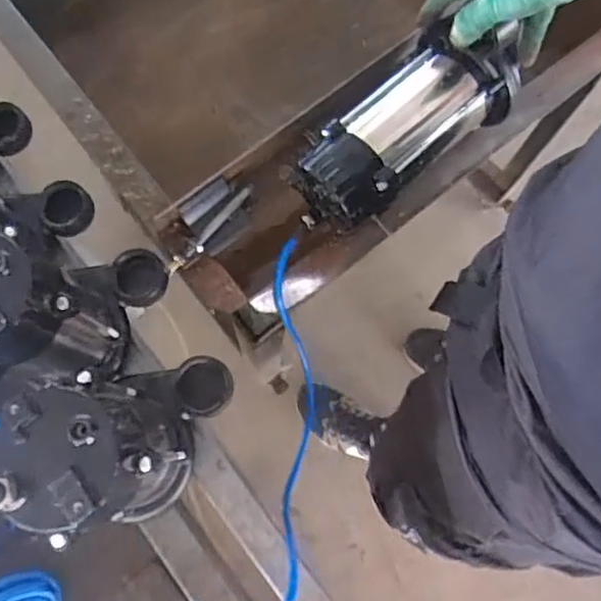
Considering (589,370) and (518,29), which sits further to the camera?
(518,29)

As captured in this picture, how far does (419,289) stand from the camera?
1461 millimetres

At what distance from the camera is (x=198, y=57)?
33.45 inches

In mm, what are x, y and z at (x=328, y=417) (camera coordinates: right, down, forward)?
(49, 226, 1306)

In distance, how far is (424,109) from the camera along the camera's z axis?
626 mm

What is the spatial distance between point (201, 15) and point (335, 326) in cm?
80.4

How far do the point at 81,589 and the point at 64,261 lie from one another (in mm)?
317

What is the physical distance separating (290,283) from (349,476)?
83.8 centimetres

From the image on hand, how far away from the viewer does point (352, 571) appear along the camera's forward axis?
1355 mm

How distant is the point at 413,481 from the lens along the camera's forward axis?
764mm

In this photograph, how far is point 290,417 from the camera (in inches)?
53.10

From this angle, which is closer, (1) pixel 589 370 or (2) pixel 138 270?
(1) pixel 589 370

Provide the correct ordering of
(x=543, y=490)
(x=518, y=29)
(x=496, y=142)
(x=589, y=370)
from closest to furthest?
(x=589, y=370), (x=543, y=490), (x=518, y=29), (x=496, y=142)

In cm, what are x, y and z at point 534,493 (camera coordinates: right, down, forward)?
(17.0, 13.8, 50.7)

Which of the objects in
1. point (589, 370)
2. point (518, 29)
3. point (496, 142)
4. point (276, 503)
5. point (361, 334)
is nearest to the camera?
point (589, 370)

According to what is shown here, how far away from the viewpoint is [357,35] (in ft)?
3.109

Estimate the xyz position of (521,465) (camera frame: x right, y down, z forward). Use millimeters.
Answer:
(162, 119, 506)

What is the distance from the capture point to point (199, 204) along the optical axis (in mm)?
651

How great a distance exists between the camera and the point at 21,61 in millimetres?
710

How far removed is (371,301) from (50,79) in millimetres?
923

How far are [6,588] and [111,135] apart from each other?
45.9 cm

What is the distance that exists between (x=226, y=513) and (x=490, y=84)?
483 mm

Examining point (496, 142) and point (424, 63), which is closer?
point (424, 63)
